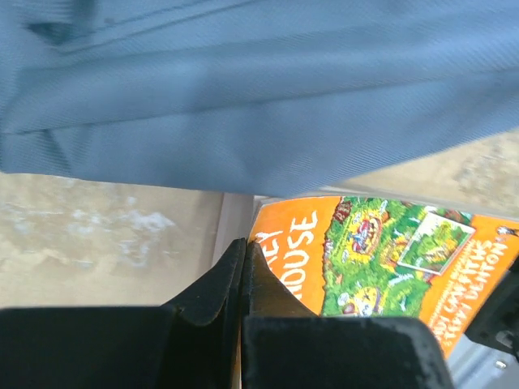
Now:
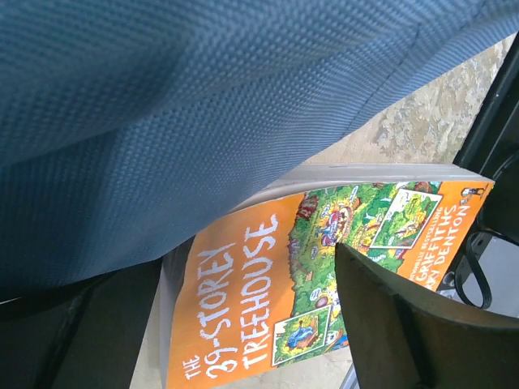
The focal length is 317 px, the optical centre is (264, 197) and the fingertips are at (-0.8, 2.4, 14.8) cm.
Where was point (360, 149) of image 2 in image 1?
[442, 182]
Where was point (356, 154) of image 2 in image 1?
[437, 185]
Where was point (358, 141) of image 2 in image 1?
[443, 175]
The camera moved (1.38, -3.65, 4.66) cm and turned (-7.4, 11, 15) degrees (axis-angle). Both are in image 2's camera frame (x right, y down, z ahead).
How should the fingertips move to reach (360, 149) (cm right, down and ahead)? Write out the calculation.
Same point in image 1: (442, 182)
Lens distortion: small
With the camera's turn undone = (442, 182) rotated by (7.4, -11, -15) degrees = (358, 108)
Disparity in y = 108 - 149 = -41 px
Pixels from centre = 108 - 197 = -89 px
Depth = (focal length * move down - pixels from centre * move ahead) / disparity = (317 * (-3.65) - (-89) * 4.66) / (-41) = (-1157.05 - (-414.74)) / (-41) = -742.31 / (-41) = 18.1 cm
Right of the camera = (x - centre x) * depth / focal length = (360 - 264) * 18.1 / 317 = 5.5 cm
Down from the camera = (y - centre y) * depth / focal length = (149 - 197) * 18.1 / 317 = -2.7 cm
From the fingertips = (right, down, depth) - fingertips = (5.5, -2.7, 18.1) - (-0.8, 2.4, 14.8) = (6.3, -5.1, 3.3) cm
Between the fingers? no
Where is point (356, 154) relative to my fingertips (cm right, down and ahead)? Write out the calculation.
Same point in image 1: (437, 185)
Lens distortion: small
With the camera's turn undone = (437, 185) rotated by (7.4, -11, -15) degrees = (355, 112)
Disparity in y = 112 - 154 = -42 px
Pixels from centre = 112 - 197 = -85 px
Depth = (focal length * move down - pixels from centre * move ahead) / disparity = (317 * (-3.65) - (-85) * 4.66) / (-42) = (-1157.05 - (-396.1)) / (-42) = -760.95 / (-42) = 18.1 cm
Right of the camera = (x - centre x) * depth / focal length = (356 - 264) * 18.1 / 317 = 5.3 cm
Down from the camera = (y - centre y) * depth / focal length = (154 - 197) * 18.1 / 317 = -2.5 cm
From the fingertips = (right, down, depth) - fingertips = (5.3, -2.5, 18.1) - (-0.8, 2.4, 14.8) = (6.1, -4.9, 3.3) cm
Between the fingers? no
